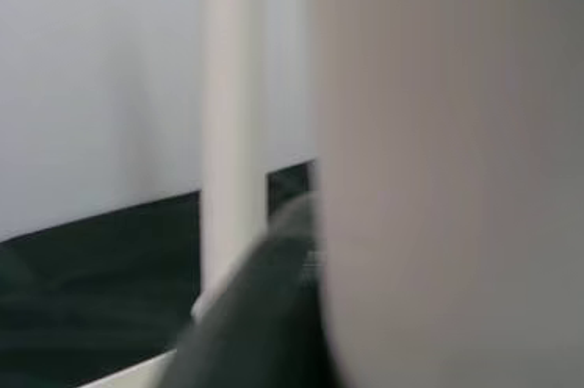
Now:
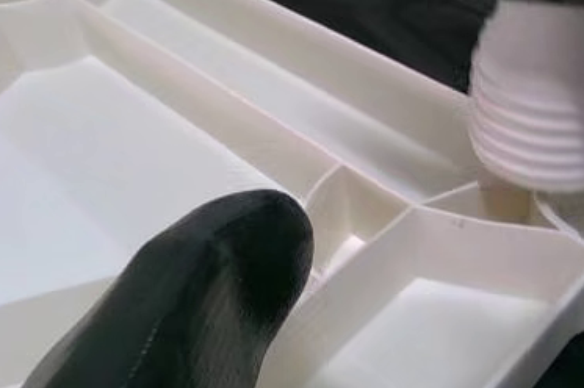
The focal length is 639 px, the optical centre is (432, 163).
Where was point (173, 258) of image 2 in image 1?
on the gripper
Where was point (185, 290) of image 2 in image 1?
on the gripper
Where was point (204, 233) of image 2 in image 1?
on the gripper
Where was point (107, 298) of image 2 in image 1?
on the gripper
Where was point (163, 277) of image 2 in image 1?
on the gripper
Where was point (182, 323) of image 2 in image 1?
on the gripper
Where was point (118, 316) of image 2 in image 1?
on the gripper
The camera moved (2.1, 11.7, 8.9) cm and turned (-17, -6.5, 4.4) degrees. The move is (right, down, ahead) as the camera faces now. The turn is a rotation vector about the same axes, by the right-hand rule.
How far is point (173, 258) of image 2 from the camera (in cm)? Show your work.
Match in image 1: it moves with the camera, so can't triangulate
Estimated depth ≈ 7.2 cm
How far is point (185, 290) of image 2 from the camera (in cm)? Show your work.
Match in image 1: it moves with the camera, so can't triangulate
Estimated depth ≈ 6.8 cm
